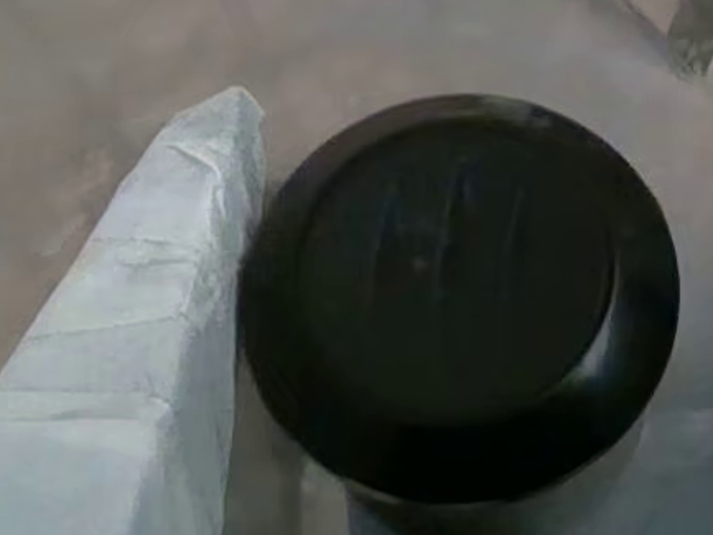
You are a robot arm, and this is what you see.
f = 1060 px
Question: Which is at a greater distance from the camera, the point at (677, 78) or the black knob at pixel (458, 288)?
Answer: the point at (677, 78)

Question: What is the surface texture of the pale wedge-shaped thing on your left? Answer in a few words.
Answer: Creased and wrinkled

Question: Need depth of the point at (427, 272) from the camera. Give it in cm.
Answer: about 11.0 centimetres

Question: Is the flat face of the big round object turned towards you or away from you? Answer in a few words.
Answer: Turned towards me

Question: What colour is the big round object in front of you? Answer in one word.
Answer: Black

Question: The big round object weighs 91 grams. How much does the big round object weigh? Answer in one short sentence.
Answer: It weighs 91 grams.

